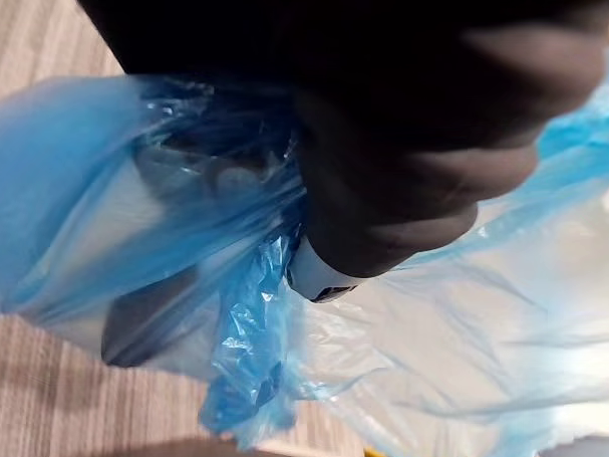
Which would the camera see as farther away: point (x=483, y=39) or point (x=303, y=142)?

Point (x=303, y=142).

Estimate how far from the lens point (x=3, y=366) is. (in metres)

0.412 metres.

How far is point (x=108, y=453) from me, looking through this camera in metres?

0.448 metres.

How far away does point (x=58, y=380) sit from the point where this was shot in metres?

0.442 metres.

Say which is more distant from the camera: point (x=16, y=399) or point (x=20, y=192).

Point (x=16, y=399).

Any idea how far point (x=20, y=192) is from point (x=3, y=366) in metres?

0.453 metres.

Can you estimate how far point (x=108, y=453) is from point (x=483, y=39) in metres?

0.628 metres.

How distant is point (x=303, y=142) from point (x=58, y=380) in metres?

0.557 metres.

